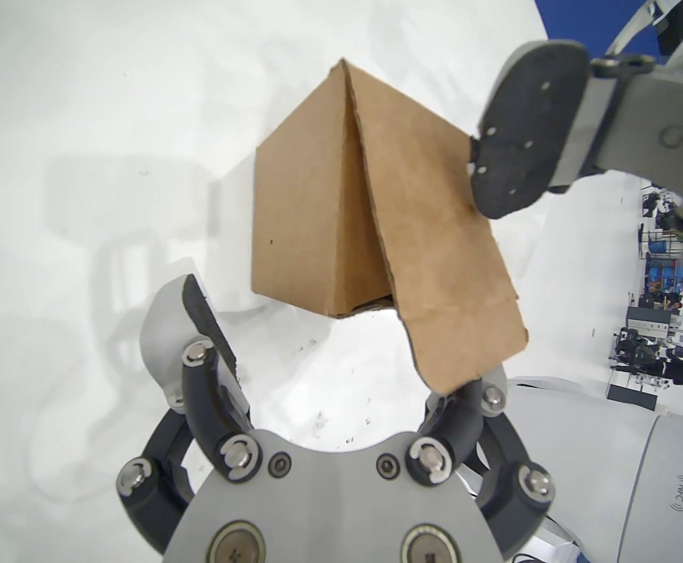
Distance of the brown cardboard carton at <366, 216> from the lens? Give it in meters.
~0.075 m
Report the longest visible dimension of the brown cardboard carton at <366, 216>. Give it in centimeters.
~14.0 cm
